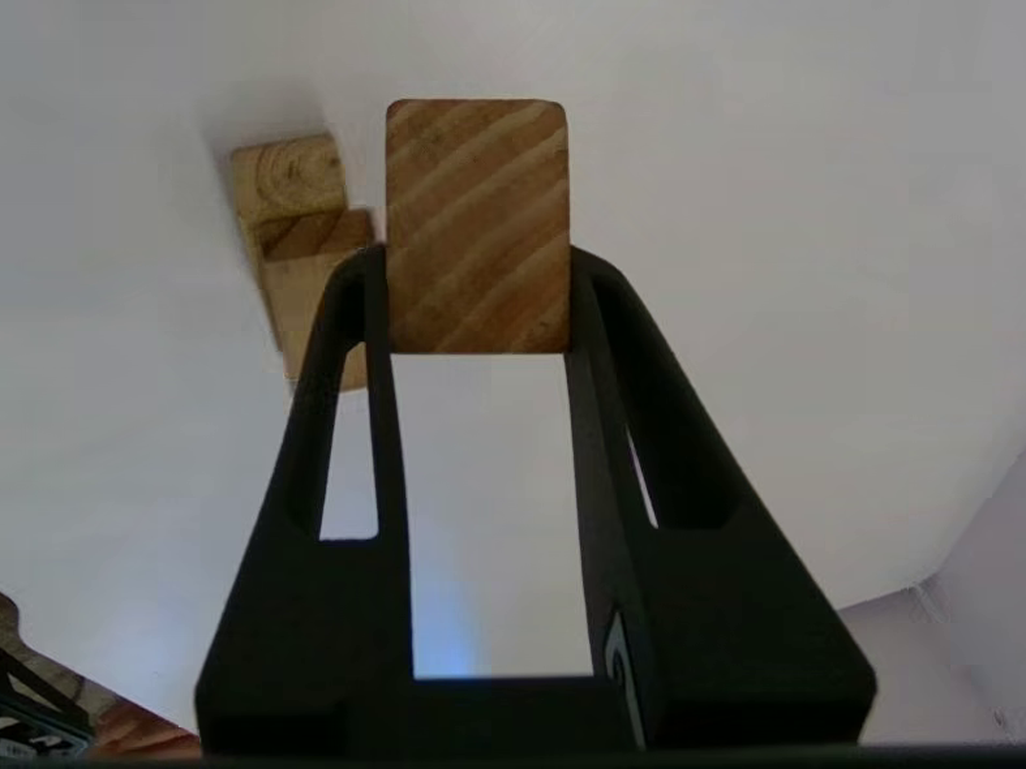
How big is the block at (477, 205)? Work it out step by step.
Physical size ≈ 3.3 cm
Edge pixels: (477, 99), (477, 352)
Apparent size = 352 - 99 = 253 px
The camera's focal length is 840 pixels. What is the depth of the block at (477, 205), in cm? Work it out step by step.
Distance = focal length * physical size / apparent size = 840 * 3.3 / 253 = 11.0 cm
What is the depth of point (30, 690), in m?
0.516
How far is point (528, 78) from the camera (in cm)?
23.9
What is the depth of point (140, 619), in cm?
43.3
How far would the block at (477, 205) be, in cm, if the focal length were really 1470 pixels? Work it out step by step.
Distance = focal length * physical size / apparent size = 1470 * 3.3 / 253 = 19.2 cm
